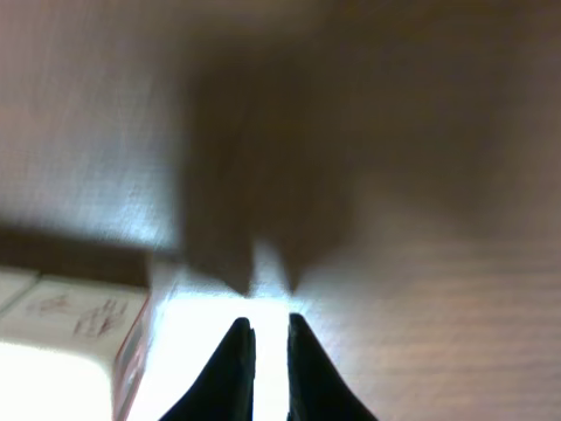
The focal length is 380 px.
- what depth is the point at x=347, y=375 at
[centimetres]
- That's 11.8 centimetres.
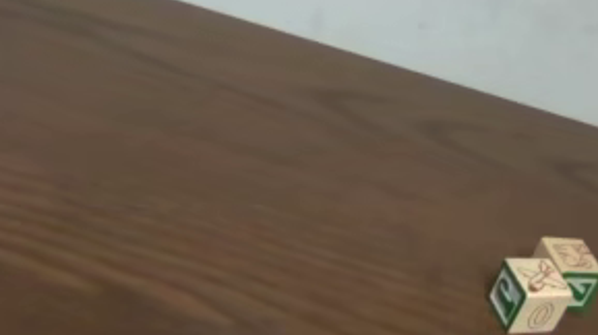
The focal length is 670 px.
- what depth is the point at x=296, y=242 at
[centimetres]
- That's 37.6 centimetres.
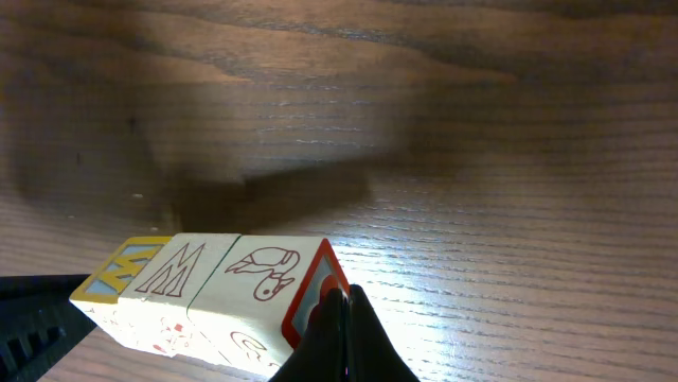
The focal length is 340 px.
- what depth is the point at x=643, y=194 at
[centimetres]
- That's 11.7 centimetres.
